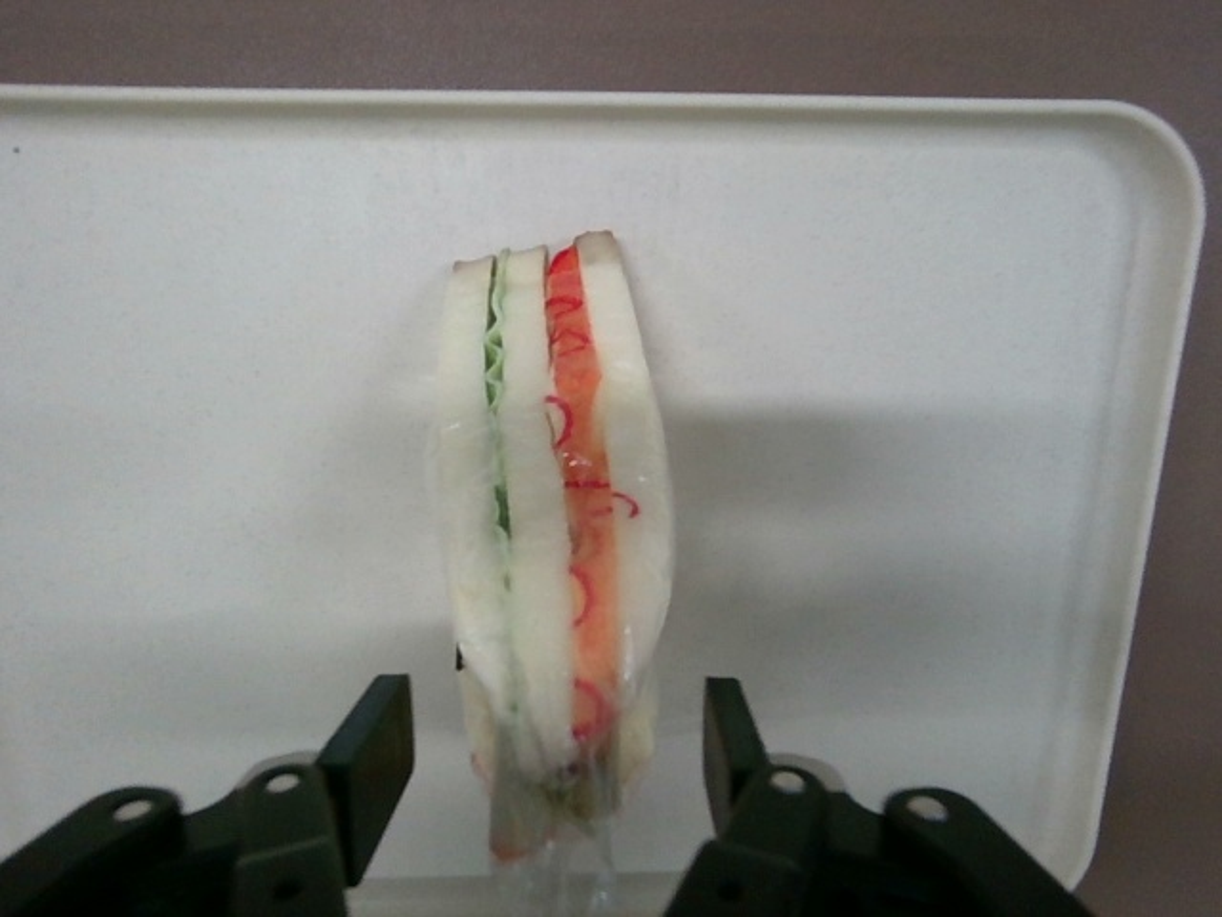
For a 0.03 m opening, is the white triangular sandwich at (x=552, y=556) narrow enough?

No.

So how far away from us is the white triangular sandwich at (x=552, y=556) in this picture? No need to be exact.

0.14 m.

